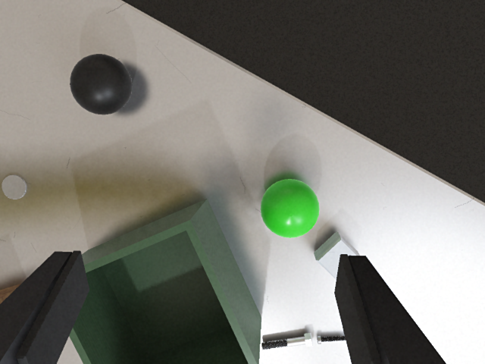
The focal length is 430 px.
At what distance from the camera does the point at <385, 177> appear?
approximately 30cm
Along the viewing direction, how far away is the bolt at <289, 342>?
approximately 32cm
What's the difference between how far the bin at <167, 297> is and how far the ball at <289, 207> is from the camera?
approximately 5cm
